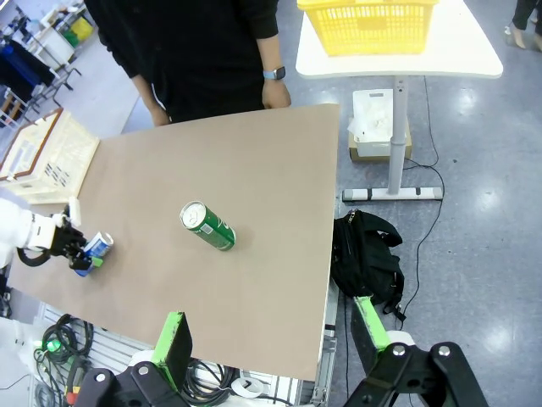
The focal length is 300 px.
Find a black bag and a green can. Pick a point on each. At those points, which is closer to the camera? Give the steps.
Black bag: pixel (365, 259), depth ≈ 104.4 cm
Green can: pixel (208, 227), depth ≈ 52.7 cm
Compare the depths: 52.7 < 104.4
Closer to the camera: green can
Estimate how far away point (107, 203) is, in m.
0.812
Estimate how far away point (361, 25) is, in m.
0.651
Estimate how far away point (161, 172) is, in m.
0.786
